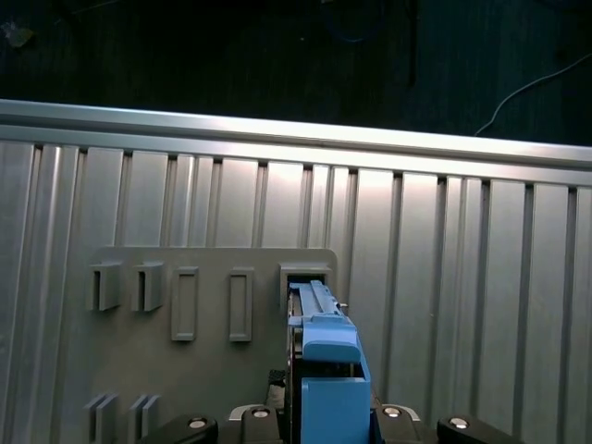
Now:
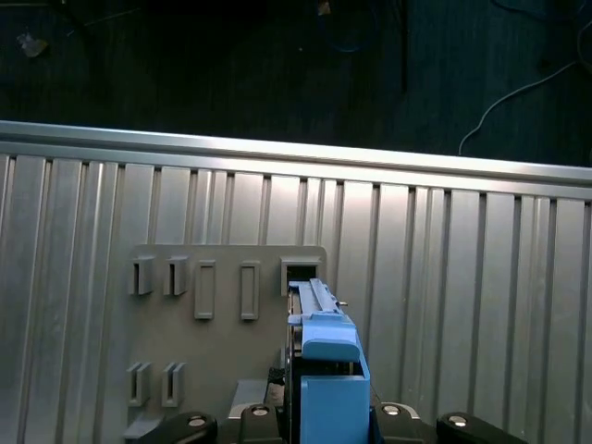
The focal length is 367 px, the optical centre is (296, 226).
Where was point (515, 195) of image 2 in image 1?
[569, 186]
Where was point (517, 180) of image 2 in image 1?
[570, 168]
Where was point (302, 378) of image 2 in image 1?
on the gripper
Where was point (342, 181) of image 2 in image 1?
[356, 169]
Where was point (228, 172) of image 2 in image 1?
[215, 158]
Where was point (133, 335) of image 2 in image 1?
[96, 360]
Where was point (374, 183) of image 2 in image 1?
[395, 172]
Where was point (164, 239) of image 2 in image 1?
[135, 240]
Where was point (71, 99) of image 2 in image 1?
[58, 92]
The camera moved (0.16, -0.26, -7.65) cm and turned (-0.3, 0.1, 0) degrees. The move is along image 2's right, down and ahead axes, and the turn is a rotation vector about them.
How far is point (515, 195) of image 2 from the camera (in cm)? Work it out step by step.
Match in image 1: (569, 186)
Lens distortion: small
Without the rotation = (569, 186) rotated by (0.3, -0.1, 0) degrees = (568, 184)
Shift in x = 568 − 515 = 53 px
Pixels from centre = 568 − 296 = 272 px
Depth = (focal length × move right − pixels from centre × move ahead) / shift = (367 × 0.16 − 272 × (-7.65)) / 53 = (58.72 − (-2080.8)) / 53 = 2139.52 / 53 = 40.4 cm
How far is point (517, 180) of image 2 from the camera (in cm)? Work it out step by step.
Match in image 1: (570, 168)
Lens distortion: small
Without the rotation = (570, 168) rotated by (0.3, -0.1, 0) degrees = (569, 166)
Shift in x = 569 − 517 = 52 px
Pixels from centre = 569 − 296 = 273 px
Depth = (focal length × move right − pixels from centre × move ahead) / shift = (367 × 0.16 − 273 × (-7.65)) / 52 = (58.72 − (-2088.45)) / 52 = 2147.17 / 52 = 41.3 cm
